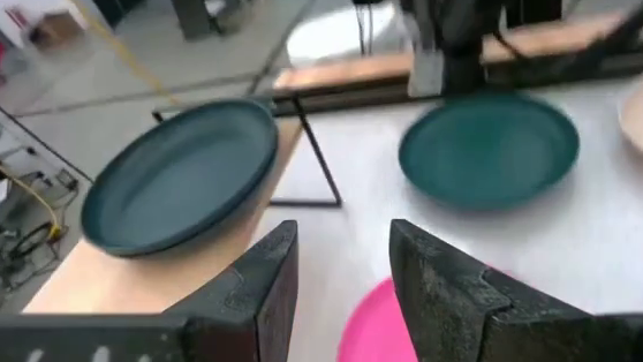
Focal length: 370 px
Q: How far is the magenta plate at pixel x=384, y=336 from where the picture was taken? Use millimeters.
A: About 358mm.
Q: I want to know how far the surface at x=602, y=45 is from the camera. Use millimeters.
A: About 473mm.
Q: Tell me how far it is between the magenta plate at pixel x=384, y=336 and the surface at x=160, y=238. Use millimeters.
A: About 224mm.
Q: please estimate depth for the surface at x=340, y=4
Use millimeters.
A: About 3070mm.
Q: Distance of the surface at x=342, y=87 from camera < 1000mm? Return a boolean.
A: True
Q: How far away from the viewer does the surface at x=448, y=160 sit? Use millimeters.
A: About 474mm.
